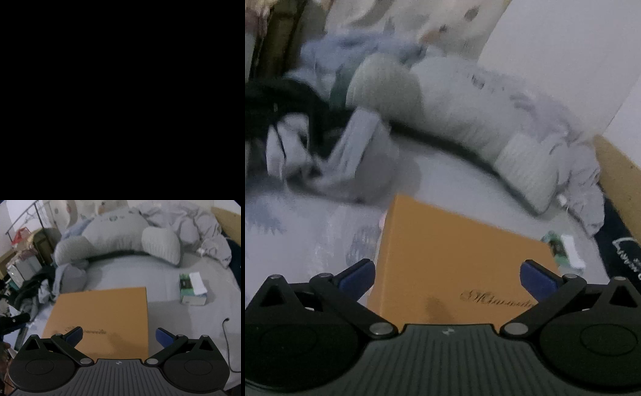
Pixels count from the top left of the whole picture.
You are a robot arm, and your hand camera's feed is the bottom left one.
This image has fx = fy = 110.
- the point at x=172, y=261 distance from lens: 18 inches
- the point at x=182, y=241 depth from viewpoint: 22 inches
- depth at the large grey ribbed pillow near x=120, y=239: 22 inches
